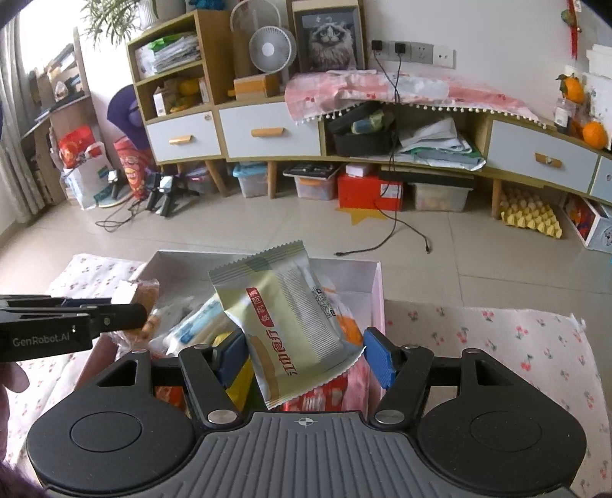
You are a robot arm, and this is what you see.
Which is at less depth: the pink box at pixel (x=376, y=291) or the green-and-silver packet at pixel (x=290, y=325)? green-and-silver packet
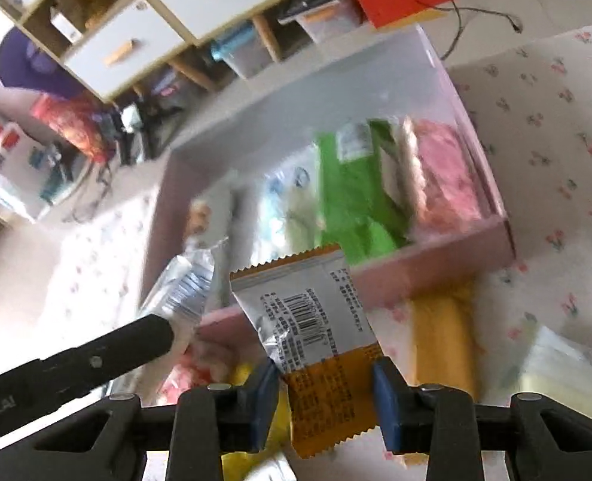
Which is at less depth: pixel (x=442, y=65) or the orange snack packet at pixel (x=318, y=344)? orange snack packet at pixel (x=318, y=344)
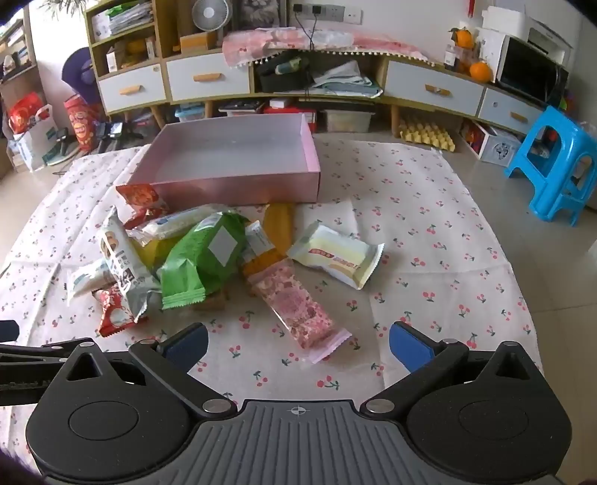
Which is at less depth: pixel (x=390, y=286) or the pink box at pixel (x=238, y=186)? pixel (x=390, y=286)
